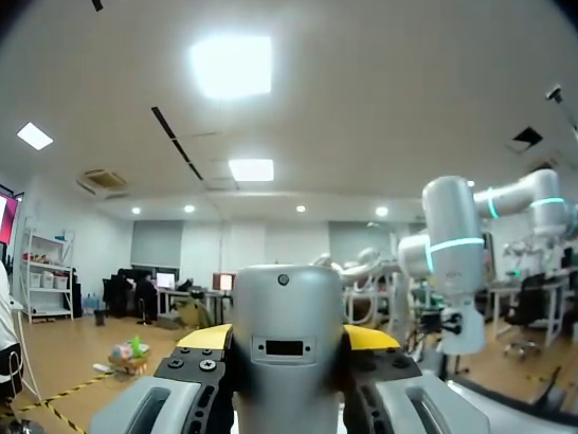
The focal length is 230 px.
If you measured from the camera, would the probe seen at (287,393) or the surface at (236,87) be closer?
probe seen at (287,393)

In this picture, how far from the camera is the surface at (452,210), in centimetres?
27.5

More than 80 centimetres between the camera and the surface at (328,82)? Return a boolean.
True

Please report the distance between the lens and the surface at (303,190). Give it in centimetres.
390.9

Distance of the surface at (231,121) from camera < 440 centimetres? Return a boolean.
True

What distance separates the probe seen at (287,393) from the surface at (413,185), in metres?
4.139

